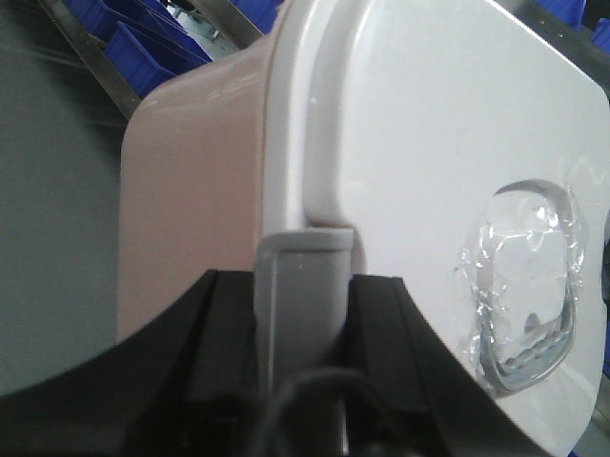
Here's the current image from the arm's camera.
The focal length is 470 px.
What distance separates the white bin at pixel (191, 180) from the white lid at pixel (429, 134)? Roughly is fine. Don't use digits. Four inches.
Okay, the white lid at pixel (429, 134) versus the white bin at pixel (191, 180): which one's closer to the camera? The white lid.
how much farther is point (546, 405) compared to point (527, 130)
Roughly is fine. Don't use digits. Two inches.
State how much farther from the camera point (578, 171) is than point (410, 232). Roughly is fine. Don't use digits. Four inches.
how much behind point (236, 319) is point (444, 331)
Roughly is fine. Don't use digits. Four inches.
How much is the distance from point (546, 405) to point (527, 130)? Roughly is fine. Don't use digits. Six inches.
Would point (154, 322) be more than 7 inches from the camera in this shot? Answer yes or no. No.
